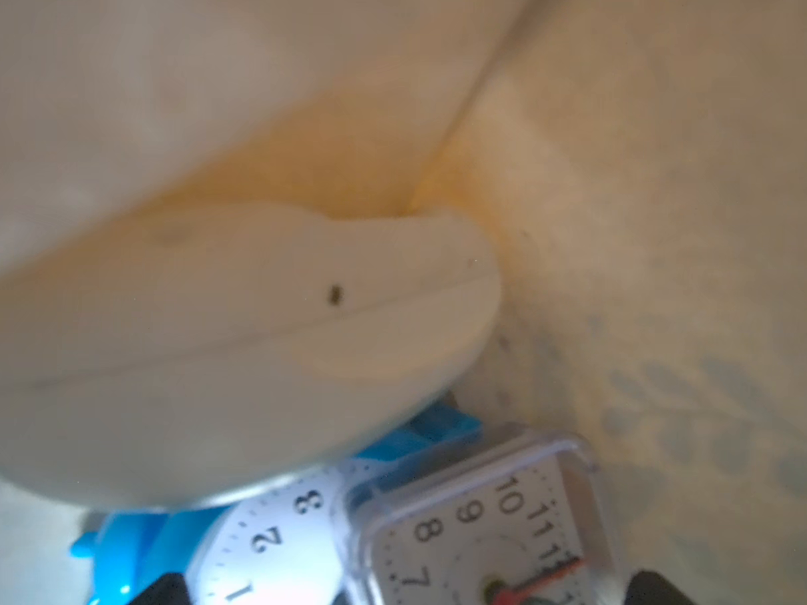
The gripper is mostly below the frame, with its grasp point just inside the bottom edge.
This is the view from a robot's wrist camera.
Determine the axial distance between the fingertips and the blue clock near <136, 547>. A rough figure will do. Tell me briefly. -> 1 inch more.
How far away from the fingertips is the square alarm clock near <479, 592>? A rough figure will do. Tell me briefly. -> Estimated at 1 inch.
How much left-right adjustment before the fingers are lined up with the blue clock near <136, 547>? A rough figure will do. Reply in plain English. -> 3 inches to the left to line up with the blue clock near <136, 547>.
